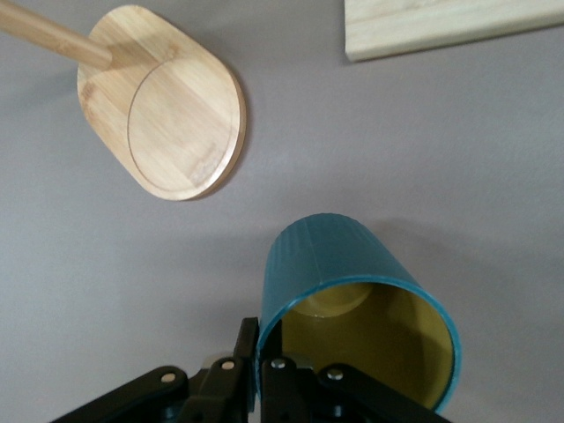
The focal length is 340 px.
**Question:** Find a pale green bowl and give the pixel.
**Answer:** I don't see any pale green bowl in this image.

**Question:** At which pixel can you see the cup, and how far away, in centimeters?
**Answer:** (352, 292), 22.5 cm

**Question:** Point to any grip, then give the depth in centimeters.
**Answer:** (269, 357), 12.6 cm

